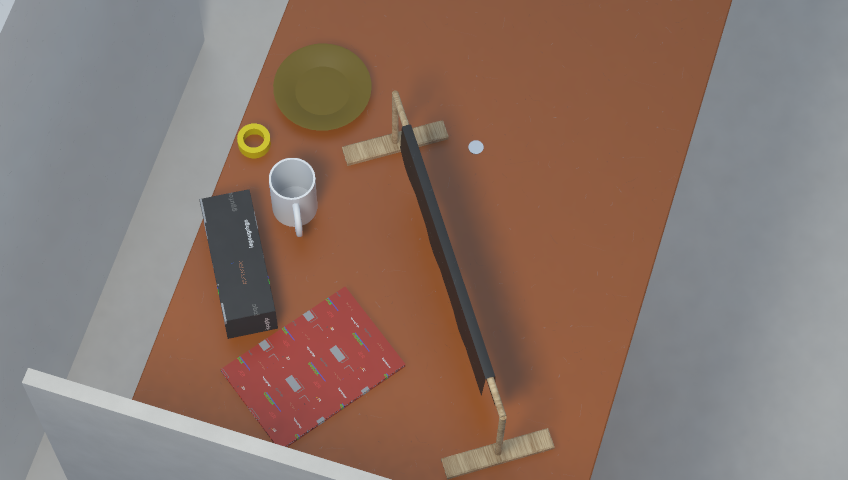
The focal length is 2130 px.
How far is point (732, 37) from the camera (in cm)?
418.5
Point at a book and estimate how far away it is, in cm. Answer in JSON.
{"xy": [312, 368], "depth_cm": 308.7}
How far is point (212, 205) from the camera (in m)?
3.12
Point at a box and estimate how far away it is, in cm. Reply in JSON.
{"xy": [238, 264], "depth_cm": 308.4}
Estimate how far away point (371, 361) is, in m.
3.09
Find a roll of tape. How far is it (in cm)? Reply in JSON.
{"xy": [251, 131], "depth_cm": 323.8}
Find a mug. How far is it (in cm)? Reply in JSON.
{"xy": [293, 193], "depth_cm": 320.4}
